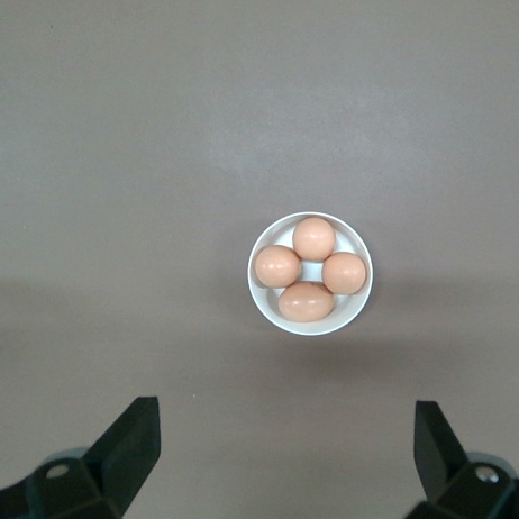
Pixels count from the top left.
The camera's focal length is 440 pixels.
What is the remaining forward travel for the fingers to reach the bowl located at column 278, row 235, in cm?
27.9 cm
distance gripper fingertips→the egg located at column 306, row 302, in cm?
25.8 cm
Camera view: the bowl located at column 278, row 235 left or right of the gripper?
left
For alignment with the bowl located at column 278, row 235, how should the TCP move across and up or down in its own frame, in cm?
2.8 cm to the left and 4.4 cm up
